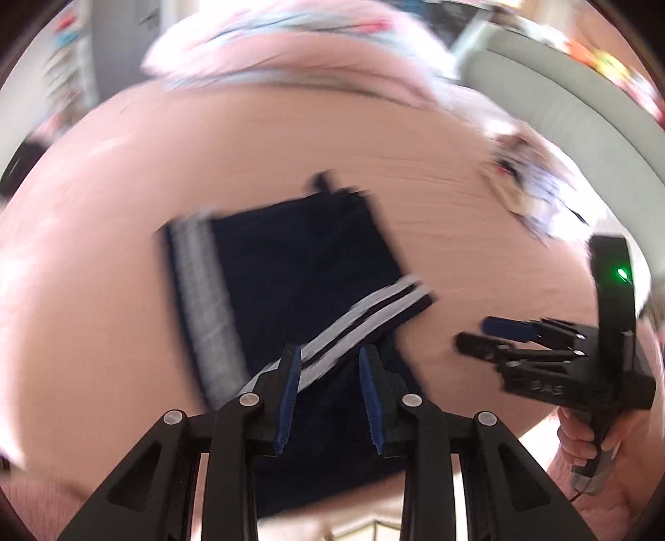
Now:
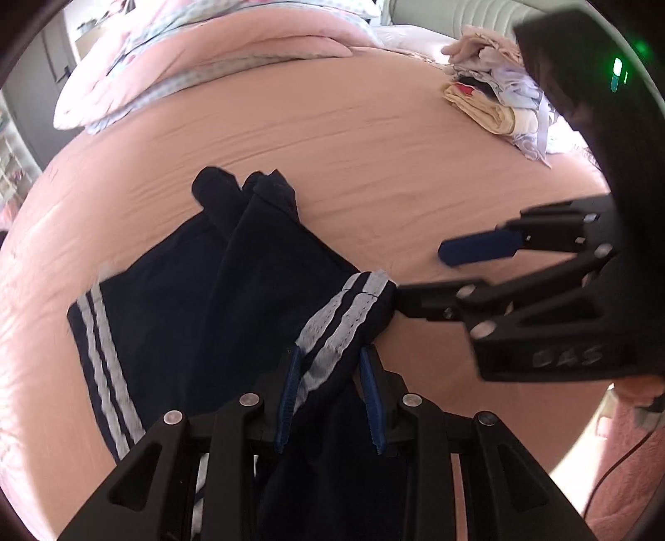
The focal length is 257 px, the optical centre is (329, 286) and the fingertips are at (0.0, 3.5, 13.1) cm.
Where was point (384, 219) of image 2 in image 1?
[424, 247]
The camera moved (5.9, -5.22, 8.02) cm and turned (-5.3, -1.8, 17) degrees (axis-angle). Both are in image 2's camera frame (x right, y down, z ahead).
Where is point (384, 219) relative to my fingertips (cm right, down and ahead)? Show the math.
Match in image 1: (424, 247)
Lens distortion: too large to triangulate
Depth by eye ≈ 22.6 cm
Right of the camera ≈ 5.0 cm
Down from the camera ≈ -6.1 cm
Offset = (right, down, depth) - fingertips = (5.0, -6.1, 22.6) - (0.0, 3.5, 13.1) = (5.0, -9.6, 9.5) cm
Between the fingers? no
